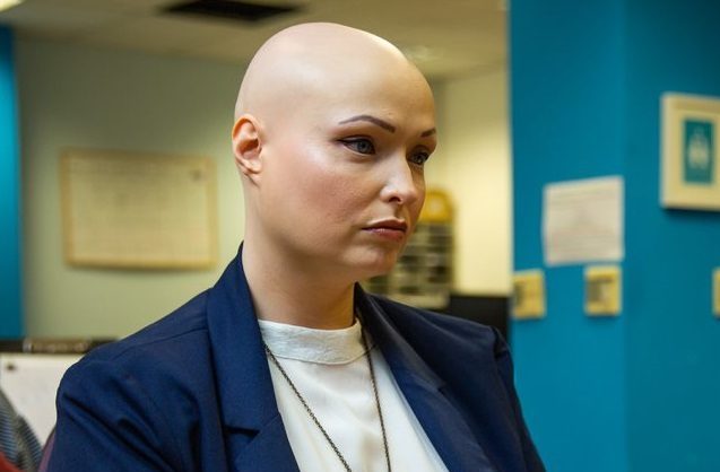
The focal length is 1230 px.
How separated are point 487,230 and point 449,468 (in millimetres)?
7556

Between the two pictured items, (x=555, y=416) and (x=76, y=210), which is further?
(x=76, y=210)

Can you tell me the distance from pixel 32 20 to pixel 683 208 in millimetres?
4635

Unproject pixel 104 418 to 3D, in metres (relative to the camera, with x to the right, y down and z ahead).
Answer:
(-0.22, 0.16, 1.06)

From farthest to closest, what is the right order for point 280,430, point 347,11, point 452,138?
point 452,138, point 347,11, point 280,430

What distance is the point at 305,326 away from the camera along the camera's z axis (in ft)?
4.00

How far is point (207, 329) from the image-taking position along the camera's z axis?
117 cm

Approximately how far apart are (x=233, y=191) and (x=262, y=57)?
7.19 metres

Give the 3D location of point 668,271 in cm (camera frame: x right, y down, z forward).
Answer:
(88, 10, 350)

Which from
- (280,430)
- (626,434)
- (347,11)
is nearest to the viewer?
(280,430)

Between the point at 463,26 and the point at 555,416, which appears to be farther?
the point at 463,26

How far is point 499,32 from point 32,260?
3152mm

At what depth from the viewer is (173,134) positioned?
8.13 meters

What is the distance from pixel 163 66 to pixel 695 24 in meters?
5.10

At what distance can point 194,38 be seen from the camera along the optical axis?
7.52 m

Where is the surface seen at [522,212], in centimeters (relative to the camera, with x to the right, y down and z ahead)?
(50, -7, 380)

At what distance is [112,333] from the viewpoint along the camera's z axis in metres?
7.81

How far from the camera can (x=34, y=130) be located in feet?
25.0

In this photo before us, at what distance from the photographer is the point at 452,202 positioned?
29.7 feet

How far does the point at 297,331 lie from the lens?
121cm

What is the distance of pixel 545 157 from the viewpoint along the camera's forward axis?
3680 mm

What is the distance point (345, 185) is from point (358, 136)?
0.05 metres
